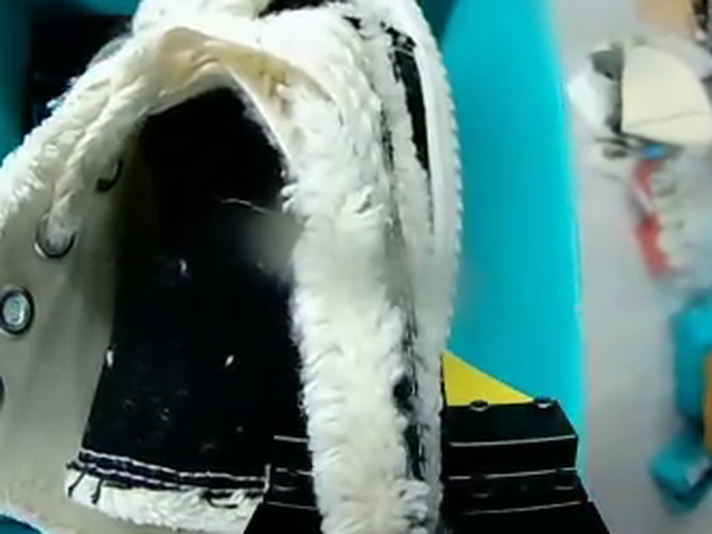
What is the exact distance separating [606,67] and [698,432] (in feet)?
3.878

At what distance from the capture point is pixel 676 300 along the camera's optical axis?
3.661 ft

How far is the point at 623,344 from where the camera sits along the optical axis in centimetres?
112.5

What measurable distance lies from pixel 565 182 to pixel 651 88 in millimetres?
1108

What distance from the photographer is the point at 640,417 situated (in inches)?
44.82

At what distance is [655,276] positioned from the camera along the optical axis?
111.3 cm

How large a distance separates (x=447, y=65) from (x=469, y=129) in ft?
0.142

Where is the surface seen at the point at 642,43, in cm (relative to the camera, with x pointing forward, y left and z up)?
(95.8, -78.3, 60.5)

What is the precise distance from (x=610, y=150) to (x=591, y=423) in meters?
0.788

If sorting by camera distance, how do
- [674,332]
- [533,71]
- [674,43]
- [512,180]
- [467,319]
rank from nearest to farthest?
1. [533,71]
2. [512,180]
3. [467,319]
4. [674,43]
5. [674,332]

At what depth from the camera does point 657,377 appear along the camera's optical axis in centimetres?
113.4

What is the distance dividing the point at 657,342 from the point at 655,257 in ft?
0.892

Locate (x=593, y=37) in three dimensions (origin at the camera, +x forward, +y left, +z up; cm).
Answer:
(107.8, -68.9, 67.0)

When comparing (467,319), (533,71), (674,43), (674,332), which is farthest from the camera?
(674,332)

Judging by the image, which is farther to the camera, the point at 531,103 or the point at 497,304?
the point at 497,304

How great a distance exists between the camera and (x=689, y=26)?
3.252 feet

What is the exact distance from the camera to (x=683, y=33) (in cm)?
100.0

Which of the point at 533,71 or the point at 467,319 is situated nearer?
the point at 533,71

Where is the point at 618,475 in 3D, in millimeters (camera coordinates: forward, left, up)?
(1147, -779, -697)

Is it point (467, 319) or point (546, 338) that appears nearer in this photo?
point (546, 338)

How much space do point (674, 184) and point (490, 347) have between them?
1116 mm

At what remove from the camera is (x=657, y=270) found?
109.7cm

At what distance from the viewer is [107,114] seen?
0.066 m
